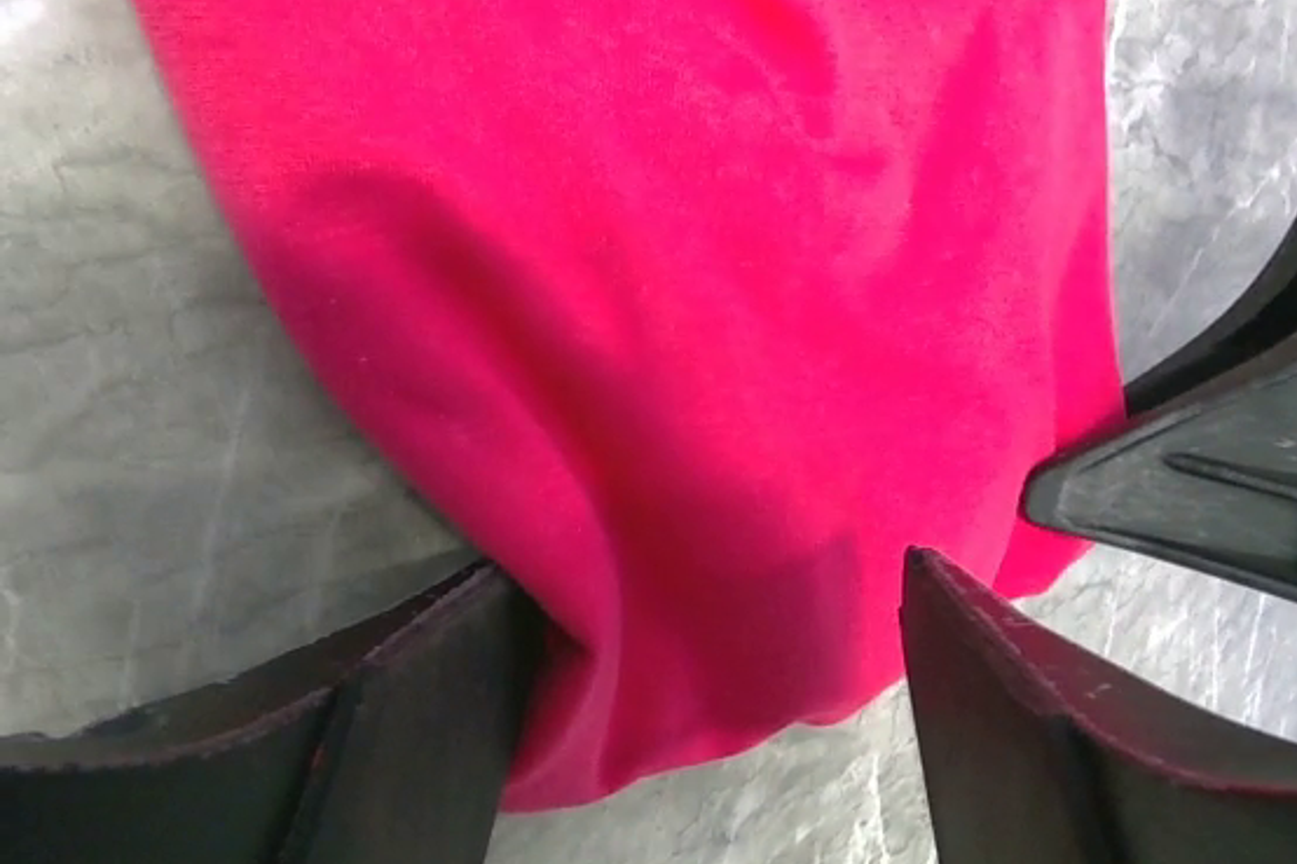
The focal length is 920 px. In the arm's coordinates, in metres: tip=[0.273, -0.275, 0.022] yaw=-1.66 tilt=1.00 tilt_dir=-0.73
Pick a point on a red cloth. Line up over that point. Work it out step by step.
Red cloth: pixel (673, 211)
Going straight down, the gripper lands at: (695, 557)
Offset right in the image: about -0.002 m
Offset up in the image: about 0.056 m
Image right, in the arm's axes = (cos(yaw), sin(yaw)) = (cos(-1.66), sin(-1.66)) = (-0.089, -0.996)
Image up, in the arm's axes = (-sin(yaw), cos(yaw)) = (0.996, -0.089)
Move = offset right * image right + offset up * image up = -0.002 * (-0.089, -0.996) + 0.056 * (0.996, -0.089) = (0.056, -0.003) m
New position = tip + move = (0.273, -0.275) + (0.056, -0.003) = (0.329, -0.278) m
Length of the move = sqrt(0.056^2 + (-0.003)^2) = 0.056 m
Lined up before the move (within 0.02 m)? 0.056 >= 0.02, so no
